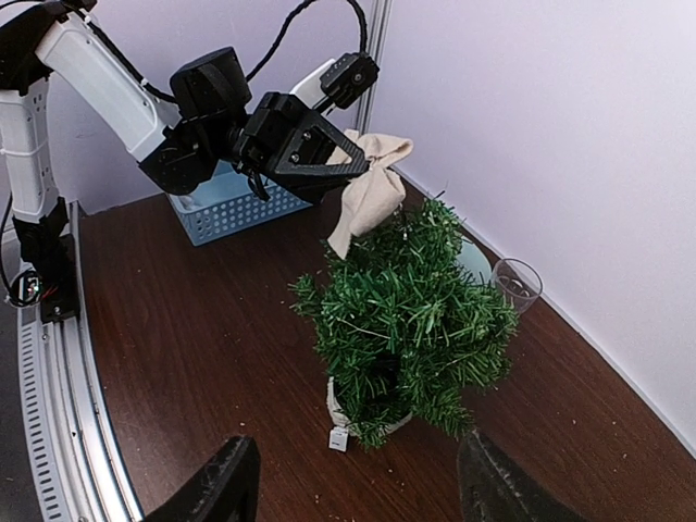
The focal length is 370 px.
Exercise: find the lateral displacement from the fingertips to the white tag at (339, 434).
left 1.7 centimetres
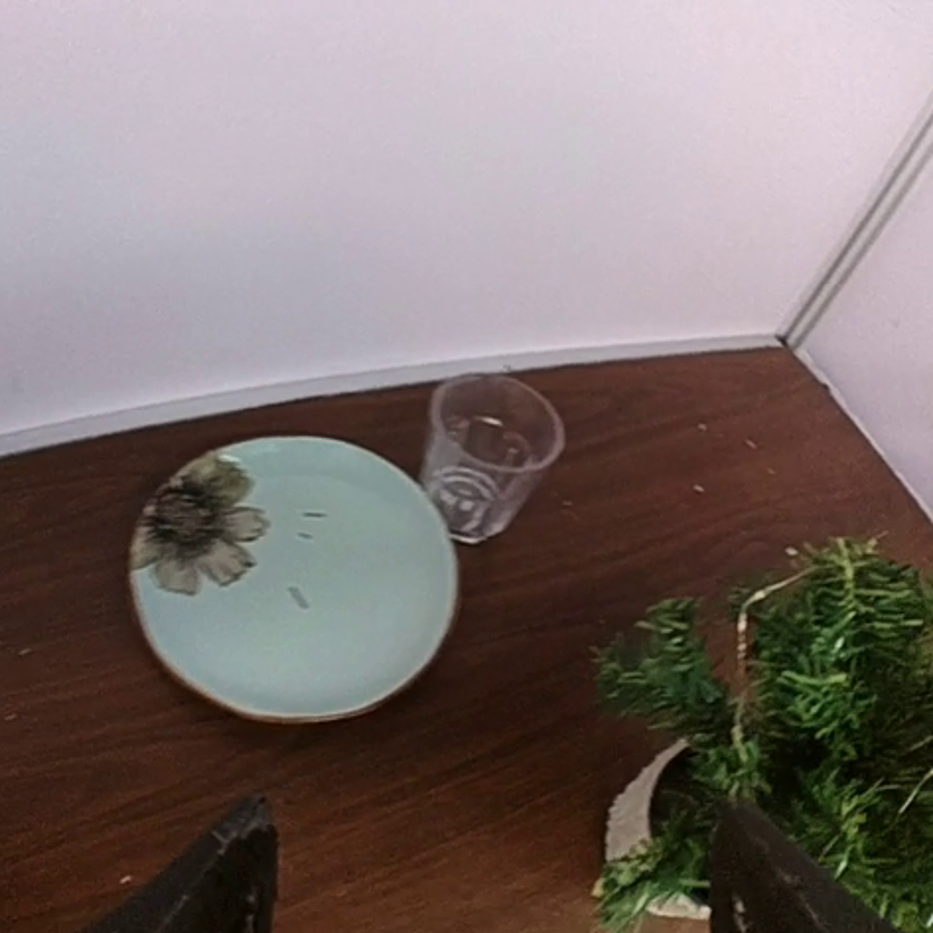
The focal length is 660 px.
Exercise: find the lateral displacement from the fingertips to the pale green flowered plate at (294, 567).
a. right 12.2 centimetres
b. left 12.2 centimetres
b
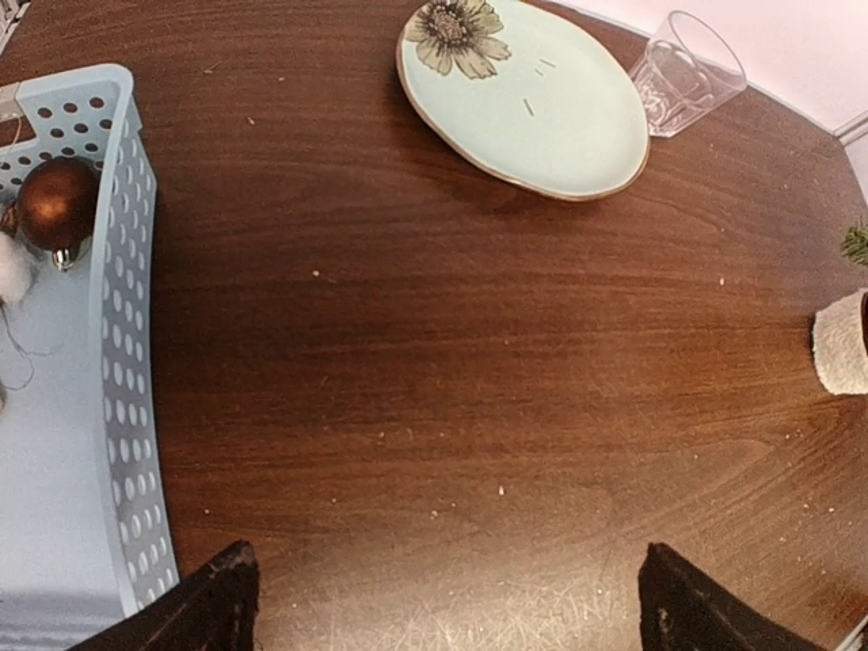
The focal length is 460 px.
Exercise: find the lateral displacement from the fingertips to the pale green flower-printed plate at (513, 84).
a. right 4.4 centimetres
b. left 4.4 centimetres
a
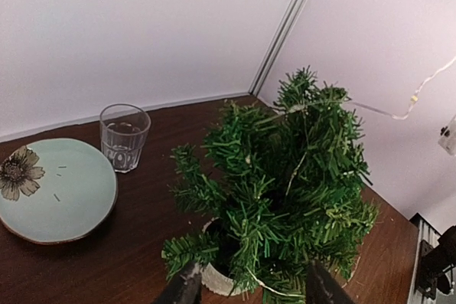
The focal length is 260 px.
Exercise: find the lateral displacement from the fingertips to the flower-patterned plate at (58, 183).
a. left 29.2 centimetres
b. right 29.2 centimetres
a
